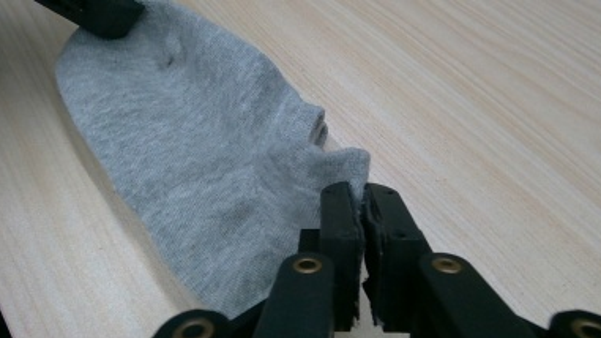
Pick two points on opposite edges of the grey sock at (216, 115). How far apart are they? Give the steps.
Actual size: about 7.0 cm
Endpoints: (131, 206), (269, 60)
Size in the image = sqrt((269 - 131)^2 + (206 - 60)^2) = 201 px
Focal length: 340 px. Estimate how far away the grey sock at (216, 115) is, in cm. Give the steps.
Depth = focal length * actual size / size in the image = 340 * 7.0 / 201 = 11.8 cm
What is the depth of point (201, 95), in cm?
13.7
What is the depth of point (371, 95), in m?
0.175
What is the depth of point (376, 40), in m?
0.195
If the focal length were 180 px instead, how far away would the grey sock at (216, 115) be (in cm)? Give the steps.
Depth = focal length * actual size / size in the image = 180 * 7.0 / 201 = 6.3 cm
